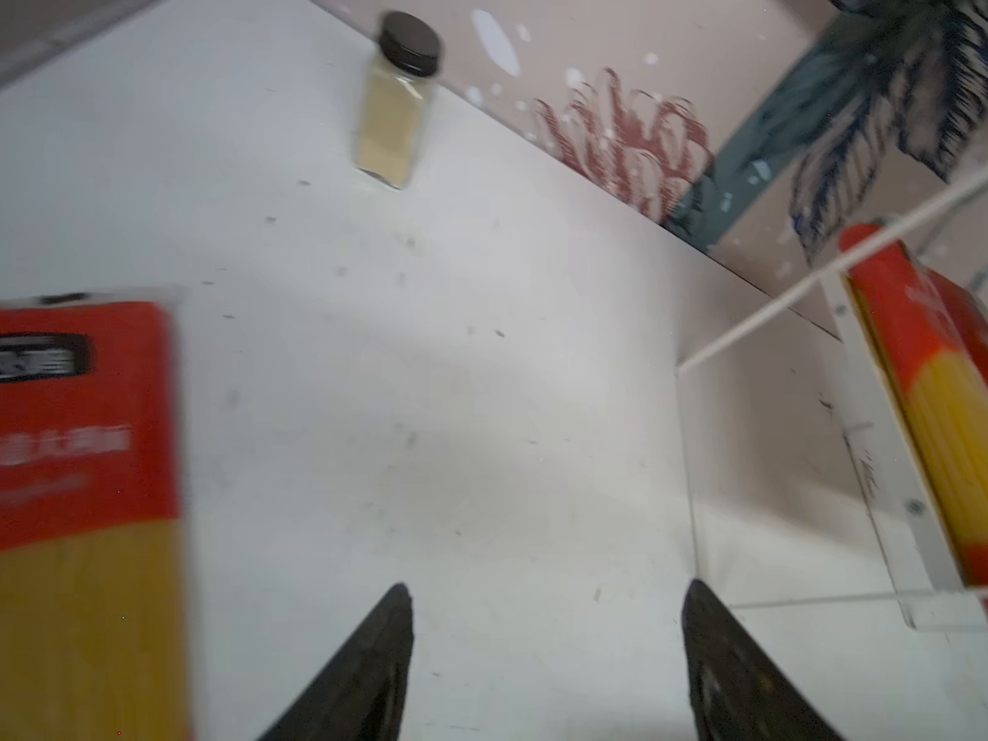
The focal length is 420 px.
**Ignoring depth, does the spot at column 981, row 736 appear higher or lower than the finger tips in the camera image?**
lower

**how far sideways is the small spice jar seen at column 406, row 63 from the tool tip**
left 8.8 cm

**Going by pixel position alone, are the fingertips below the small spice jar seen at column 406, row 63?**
yes

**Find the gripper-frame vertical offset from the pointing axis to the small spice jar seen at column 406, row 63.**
up 12.9 cm

